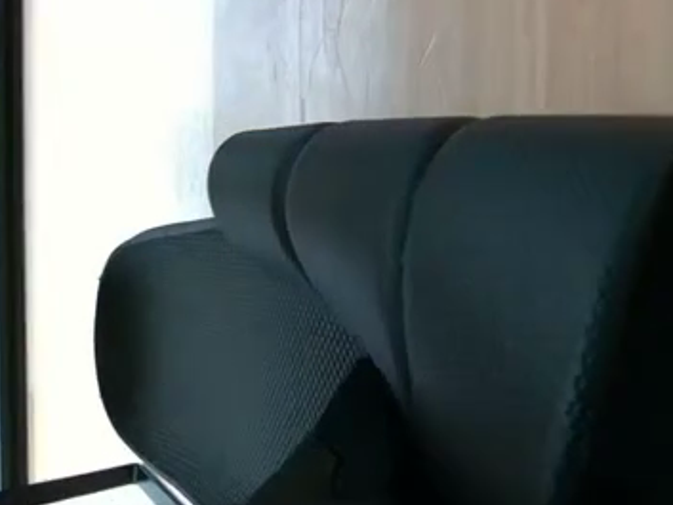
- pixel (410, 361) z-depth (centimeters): 8.5
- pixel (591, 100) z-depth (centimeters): 11.6
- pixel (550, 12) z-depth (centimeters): 12.3
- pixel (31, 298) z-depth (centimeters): 46.7
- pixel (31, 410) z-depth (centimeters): 47.5
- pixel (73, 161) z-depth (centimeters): 37.8
